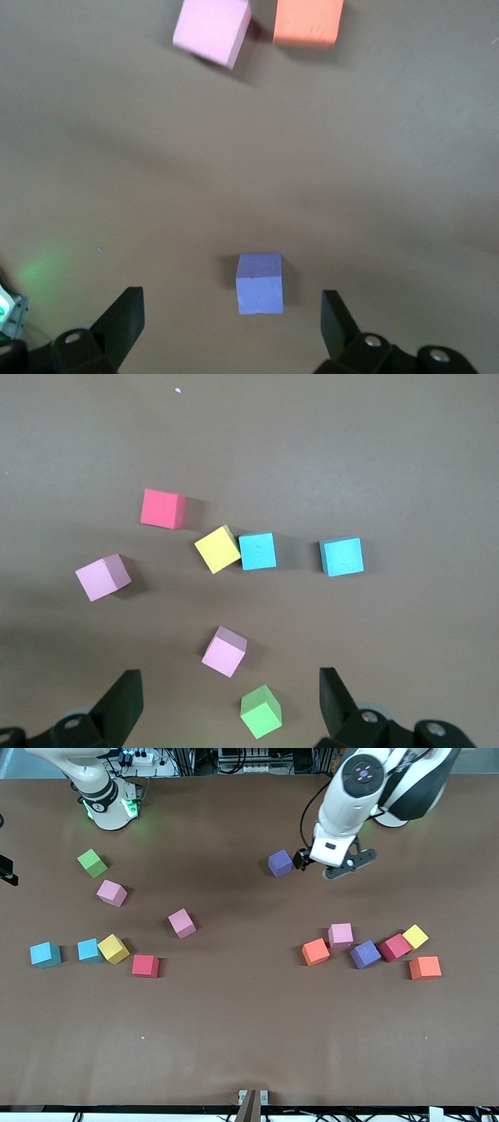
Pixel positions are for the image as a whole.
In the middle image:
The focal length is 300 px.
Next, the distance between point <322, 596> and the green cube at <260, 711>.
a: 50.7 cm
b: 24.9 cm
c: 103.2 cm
b: 24.9 cm
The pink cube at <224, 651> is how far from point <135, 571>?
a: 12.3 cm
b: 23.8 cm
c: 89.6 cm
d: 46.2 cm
b: 23.8 cm
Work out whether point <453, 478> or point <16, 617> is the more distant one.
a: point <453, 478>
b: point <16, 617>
b: point <16, 617>
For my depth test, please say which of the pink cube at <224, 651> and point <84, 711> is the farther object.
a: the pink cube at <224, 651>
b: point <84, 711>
b: point <84, 711>
